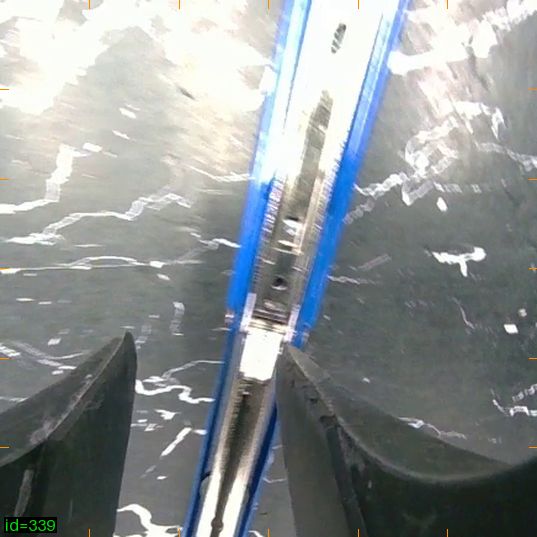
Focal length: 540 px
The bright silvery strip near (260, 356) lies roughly 4.6 cm from the fingertips.
